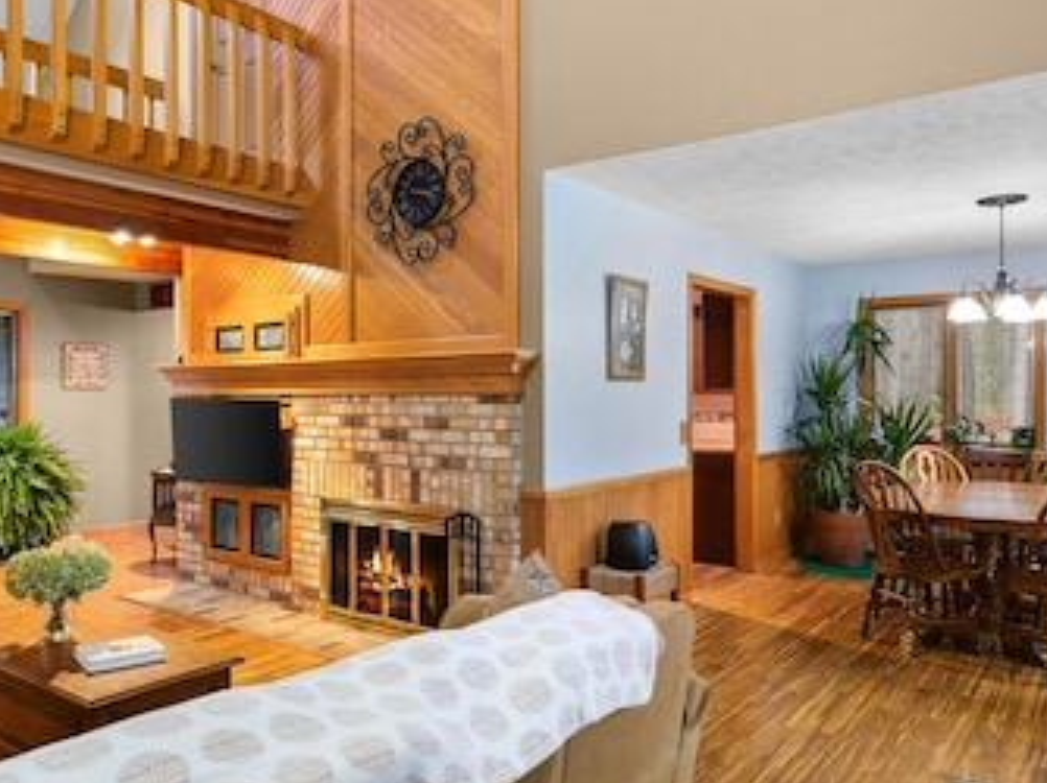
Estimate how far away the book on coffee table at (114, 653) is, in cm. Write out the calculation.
Endpoints: (74, 660), (165, 647)
Physical size ~ 29.5 cm
Apparent size = sqrt((165 - 74)**2 + (660 - 647)**2) = 92 px
Focal length ~ 860 px
Depth = focal length * physical size / apparent size = 860 * 29.5 / 92 = 275.8 cm
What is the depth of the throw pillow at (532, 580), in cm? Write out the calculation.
Endpoints: (496, 604), (560, 581)
Physical size ~ 17.6 cm
Apparent size = sqrt((560 - 496)**2 + (604 - 581)**2) = 68 px
Depth = focal length * physical size / apparent size = 860 * 17.6 / 68 = 222.6 cm
